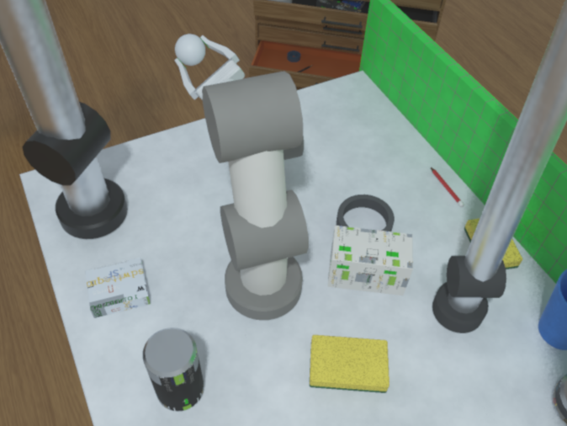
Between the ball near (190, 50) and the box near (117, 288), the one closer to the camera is the box.
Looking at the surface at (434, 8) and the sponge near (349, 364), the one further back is the surface at (434, 8).
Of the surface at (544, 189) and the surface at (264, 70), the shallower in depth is the surface at (544, 189).
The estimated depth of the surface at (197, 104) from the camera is 241 cm.
